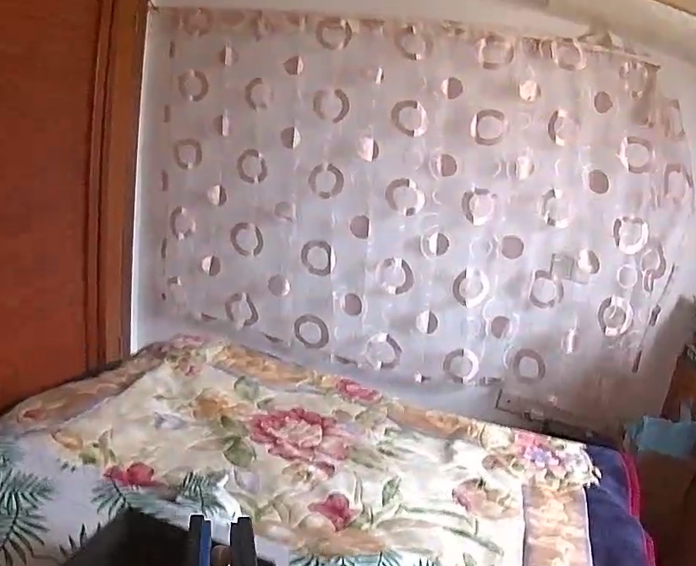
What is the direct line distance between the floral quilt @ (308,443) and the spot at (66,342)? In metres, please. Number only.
0.72

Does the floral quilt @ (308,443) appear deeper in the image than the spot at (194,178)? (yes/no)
no

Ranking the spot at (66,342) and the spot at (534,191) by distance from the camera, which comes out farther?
spot at (534,191)

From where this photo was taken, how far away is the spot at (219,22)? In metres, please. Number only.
2.11

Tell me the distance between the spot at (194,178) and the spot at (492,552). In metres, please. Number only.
1.94

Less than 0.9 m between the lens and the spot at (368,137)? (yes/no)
no

